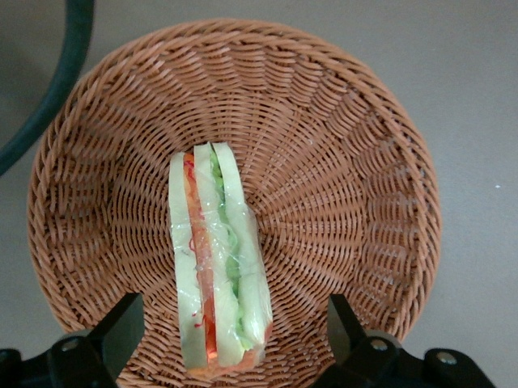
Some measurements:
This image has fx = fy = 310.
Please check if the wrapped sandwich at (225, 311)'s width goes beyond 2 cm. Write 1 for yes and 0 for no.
1
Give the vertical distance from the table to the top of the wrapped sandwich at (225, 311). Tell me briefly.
Its top is 13.1 cm up.
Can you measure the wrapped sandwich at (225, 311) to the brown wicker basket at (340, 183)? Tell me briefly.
13.9 cm
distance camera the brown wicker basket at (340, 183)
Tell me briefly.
Estimated at 24.9 cm.
